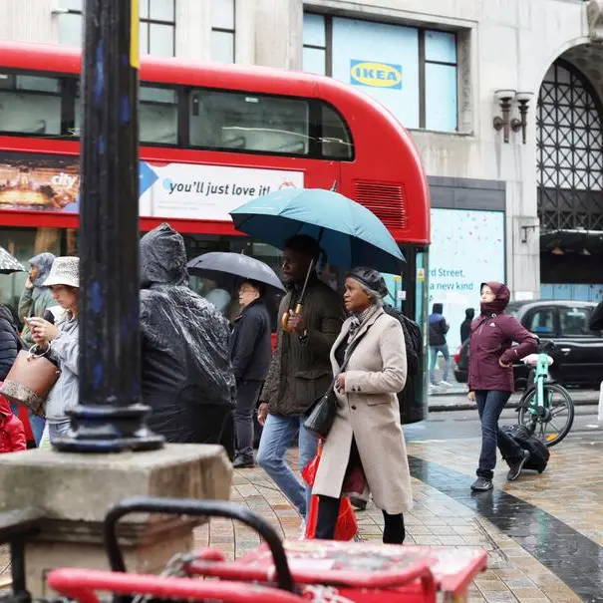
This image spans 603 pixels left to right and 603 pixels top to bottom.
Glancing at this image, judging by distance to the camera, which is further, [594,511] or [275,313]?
[275,313]

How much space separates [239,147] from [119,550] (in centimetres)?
879

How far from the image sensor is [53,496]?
2.91 meters

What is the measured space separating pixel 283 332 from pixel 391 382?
1139mm

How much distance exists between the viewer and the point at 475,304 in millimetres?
24438

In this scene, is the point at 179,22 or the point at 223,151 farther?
the point at 179,22

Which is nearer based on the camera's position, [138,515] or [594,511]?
[138,515]

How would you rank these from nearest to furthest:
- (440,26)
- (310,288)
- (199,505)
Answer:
(199,505) → (310,288) → (440,26)

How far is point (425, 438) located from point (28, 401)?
25.5ft

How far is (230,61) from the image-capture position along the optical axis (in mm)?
21359

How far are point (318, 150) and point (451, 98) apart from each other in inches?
567

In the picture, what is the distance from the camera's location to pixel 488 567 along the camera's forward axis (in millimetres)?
5957

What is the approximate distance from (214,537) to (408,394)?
548 cm

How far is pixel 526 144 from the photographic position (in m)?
25.3

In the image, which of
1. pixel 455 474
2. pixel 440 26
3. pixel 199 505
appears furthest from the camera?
pixel 440 26

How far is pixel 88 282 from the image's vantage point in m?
3.10

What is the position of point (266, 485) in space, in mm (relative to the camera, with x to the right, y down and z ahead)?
(-286, 1514, 8680)

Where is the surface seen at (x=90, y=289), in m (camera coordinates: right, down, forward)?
(-0.62, -0.04, 3.10)

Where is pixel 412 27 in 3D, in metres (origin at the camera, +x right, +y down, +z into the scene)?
(2.57, -6.38, 24.59)

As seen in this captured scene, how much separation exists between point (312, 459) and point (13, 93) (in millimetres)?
5506

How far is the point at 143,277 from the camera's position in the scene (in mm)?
4812

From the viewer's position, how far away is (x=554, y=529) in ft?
23.5

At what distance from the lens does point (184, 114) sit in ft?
35.7
